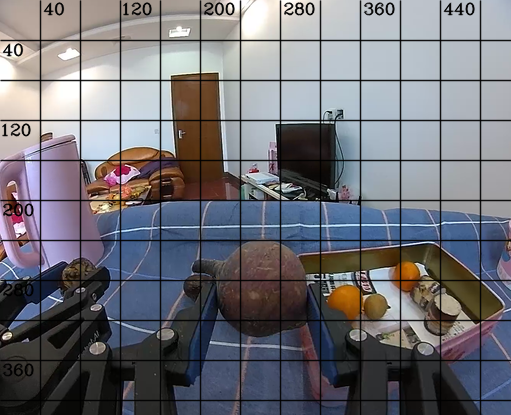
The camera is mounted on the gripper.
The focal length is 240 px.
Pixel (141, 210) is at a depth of 0.382 m.
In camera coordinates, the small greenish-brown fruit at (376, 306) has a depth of 0.192 m.
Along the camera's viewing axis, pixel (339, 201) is 1.415 m out.
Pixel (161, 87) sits 3.630 m from the camera.
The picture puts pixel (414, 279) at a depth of 0.217 m.
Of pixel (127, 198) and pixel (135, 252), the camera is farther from pixel (127, 198).
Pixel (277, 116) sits 2.347 m from the camera.
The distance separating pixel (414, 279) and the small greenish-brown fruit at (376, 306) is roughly 0.071 m.
